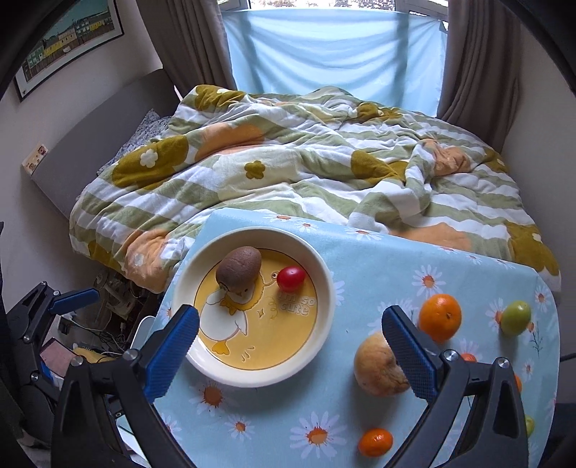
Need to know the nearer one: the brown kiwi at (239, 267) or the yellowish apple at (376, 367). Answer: yellowish apple
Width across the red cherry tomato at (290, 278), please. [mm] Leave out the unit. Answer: 31
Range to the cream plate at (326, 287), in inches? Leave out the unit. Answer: 9.6
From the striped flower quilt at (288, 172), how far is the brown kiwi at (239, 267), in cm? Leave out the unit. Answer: 46.7
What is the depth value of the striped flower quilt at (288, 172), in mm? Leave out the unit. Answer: 649
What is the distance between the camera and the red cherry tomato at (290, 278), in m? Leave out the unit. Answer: 0.256
